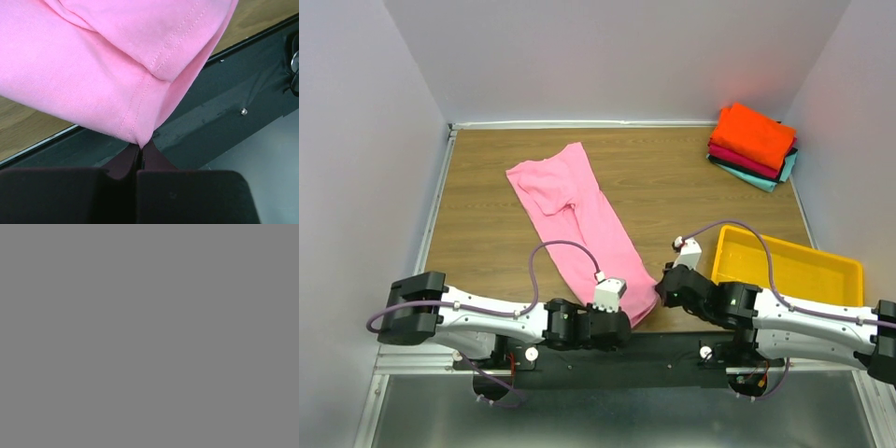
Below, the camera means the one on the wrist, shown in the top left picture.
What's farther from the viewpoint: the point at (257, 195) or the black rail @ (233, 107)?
point at (257, 195)
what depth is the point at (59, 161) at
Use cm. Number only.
17.2
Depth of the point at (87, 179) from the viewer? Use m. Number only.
0.033
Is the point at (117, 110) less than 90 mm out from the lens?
No
